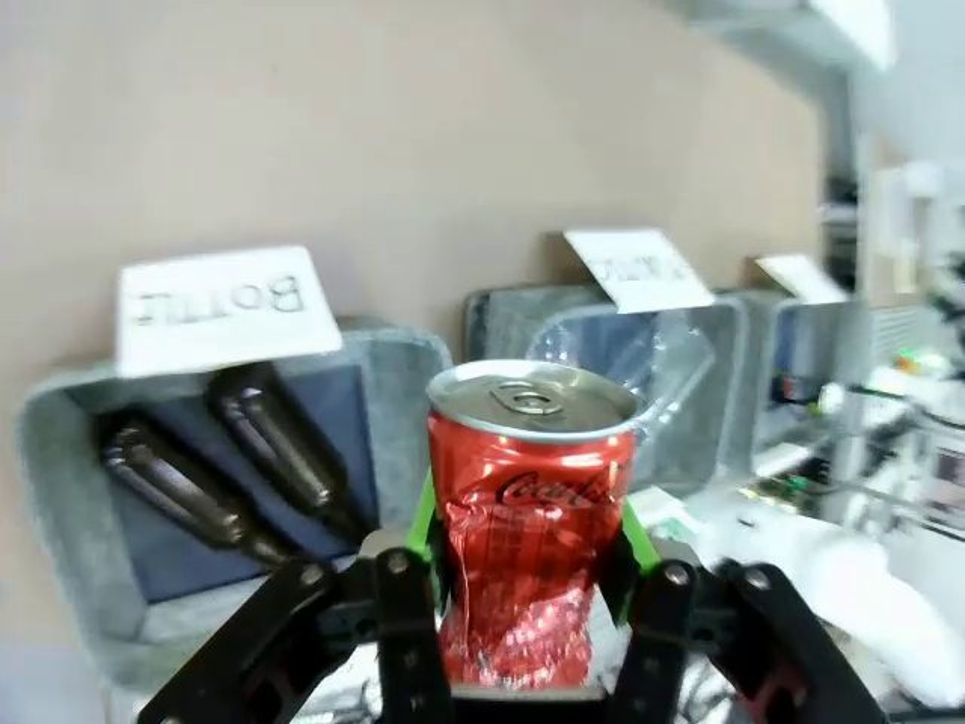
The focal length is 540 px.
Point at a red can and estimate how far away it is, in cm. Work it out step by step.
Pixel: (523, 512)
Endpoints: (439, 525), (620, 525)
Span in the image = 620 - 439 = 181 px
Real span ≈ 4.3 cm
Depth = focal length · real span / span in the image = 540 · 4.3 / 181 = 12.8 cm
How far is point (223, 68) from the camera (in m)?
0.263
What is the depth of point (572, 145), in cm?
42.0
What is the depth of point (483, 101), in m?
0.361
